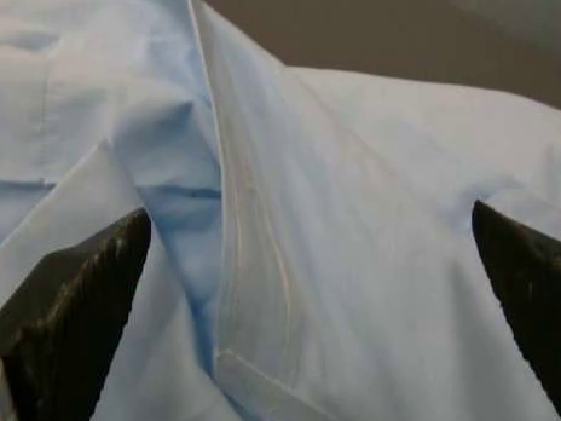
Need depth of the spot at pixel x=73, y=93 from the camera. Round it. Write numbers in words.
Sixteen centimetres

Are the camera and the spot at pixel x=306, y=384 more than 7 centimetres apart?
Yes

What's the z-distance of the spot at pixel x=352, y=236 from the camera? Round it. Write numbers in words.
Seventeen centimetres

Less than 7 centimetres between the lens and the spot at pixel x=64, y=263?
No

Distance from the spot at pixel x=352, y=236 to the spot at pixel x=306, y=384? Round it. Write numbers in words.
Five centimetres

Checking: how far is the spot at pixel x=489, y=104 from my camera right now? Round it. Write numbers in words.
Twenty-two centimetres

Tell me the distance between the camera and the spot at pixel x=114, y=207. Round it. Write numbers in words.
Fourteen centimetres

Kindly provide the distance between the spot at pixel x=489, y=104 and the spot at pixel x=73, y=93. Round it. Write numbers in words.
Twenty-one centimetres

